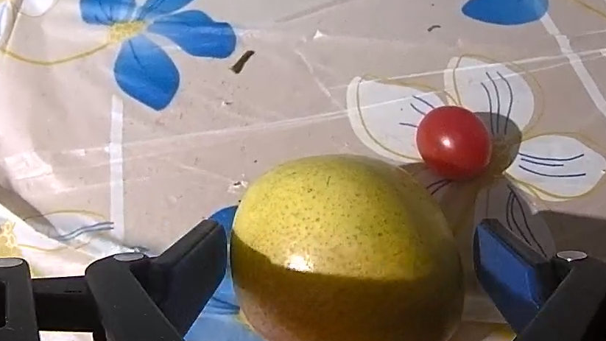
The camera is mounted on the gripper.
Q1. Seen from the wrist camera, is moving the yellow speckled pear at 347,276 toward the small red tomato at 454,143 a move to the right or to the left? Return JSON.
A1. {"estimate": "right"}

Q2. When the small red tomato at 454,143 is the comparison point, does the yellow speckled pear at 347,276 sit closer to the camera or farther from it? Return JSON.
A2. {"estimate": "closer"}

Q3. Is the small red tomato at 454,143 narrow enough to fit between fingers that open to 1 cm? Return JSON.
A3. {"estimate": false}

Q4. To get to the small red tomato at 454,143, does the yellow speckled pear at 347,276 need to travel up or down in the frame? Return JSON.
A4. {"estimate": "up"}

